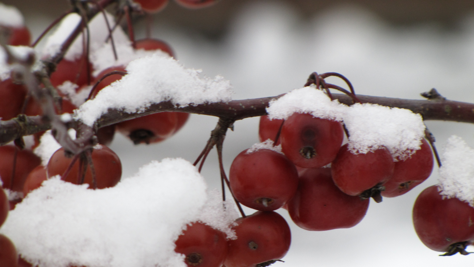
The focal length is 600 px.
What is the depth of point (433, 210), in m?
0.141
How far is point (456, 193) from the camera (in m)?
0.140
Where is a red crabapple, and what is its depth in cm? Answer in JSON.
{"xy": [325, 203], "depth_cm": 13.4}
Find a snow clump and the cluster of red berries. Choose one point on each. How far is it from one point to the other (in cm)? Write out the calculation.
Snow clump: at (155, 89), depth ~ 13.5 cm
Cluster of red berries: at (317, 178), depth ~ 13.7 cm
Difference across the image ~ 4.2 cm
Depth difference = 13.7 - 13.5 = 0.2 cm
Distance = sqrt(difference across the image**2 + depth difference**2) = sqrt(4.2**2 + 0.2**2) = 4.2 cm
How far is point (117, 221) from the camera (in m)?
0.118
